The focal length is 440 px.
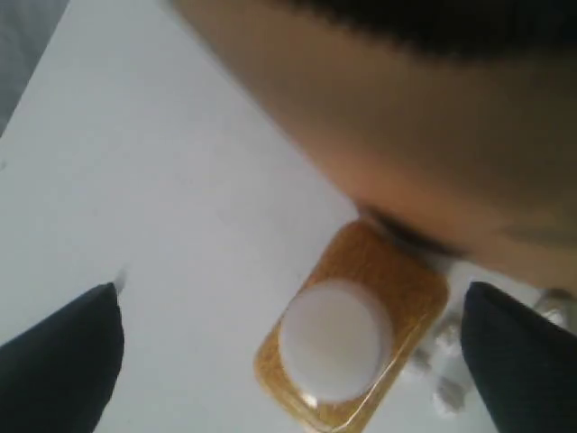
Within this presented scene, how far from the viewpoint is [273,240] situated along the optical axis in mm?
343

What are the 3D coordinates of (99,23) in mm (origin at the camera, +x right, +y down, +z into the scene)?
(-184, -169, 439)

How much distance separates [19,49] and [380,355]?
506mm

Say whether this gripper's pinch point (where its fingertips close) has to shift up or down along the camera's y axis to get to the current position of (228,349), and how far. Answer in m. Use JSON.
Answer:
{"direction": "down", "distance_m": 0.084}

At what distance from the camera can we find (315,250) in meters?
0.331

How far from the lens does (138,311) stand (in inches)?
14.45

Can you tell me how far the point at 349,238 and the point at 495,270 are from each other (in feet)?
0.462

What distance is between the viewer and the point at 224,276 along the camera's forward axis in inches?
13.79

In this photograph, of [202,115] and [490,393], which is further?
[202,115]

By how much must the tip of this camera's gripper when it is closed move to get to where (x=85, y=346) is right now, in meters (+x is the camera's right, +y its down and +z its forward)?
(-0.046, 0.001, -0.021)

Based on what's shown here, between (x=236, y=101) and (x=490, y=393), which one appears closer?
(x=490, y=393)

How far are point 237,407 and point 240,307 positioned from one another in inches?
2.78

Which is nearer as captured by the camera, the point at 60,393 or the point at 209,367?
the point at 60,393

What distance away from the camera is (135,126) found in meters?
0.403

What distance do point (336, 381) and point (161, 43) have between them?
14.03 inches

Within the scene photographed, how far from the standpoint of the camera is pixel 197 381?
0.340 metres

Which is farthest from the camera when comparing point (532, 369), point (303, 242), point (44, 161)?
point (44, 161)

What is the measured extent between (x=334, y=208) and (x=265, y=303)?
8.8 cm

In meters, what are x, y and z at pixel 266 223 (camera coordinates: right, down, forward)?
(-0.016, 0.021, 0.347)

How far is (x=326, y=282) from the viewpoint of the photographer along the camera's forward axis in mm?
159

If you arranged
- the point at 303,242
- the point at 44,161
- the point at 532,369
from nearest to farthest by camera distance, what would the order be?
the point at 532,369, the point at 303,242, the point at 44,161

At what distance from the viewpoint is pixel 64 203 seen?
412 millimetres

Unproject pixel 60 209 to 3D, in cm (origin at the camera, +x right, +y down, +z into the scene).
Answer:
(-20.9, 1.2, 41.2)

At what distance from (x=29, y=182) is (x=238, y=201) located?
0.220m

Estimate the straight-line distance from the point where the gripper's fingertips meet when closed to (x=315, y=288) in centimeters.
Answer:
3.8

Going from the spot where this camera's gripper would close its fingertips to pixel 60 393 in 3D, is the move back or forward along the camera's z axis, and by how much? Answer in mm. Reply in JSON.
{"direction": "back", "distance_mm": 30}

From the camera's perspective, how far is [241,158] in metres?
0.364
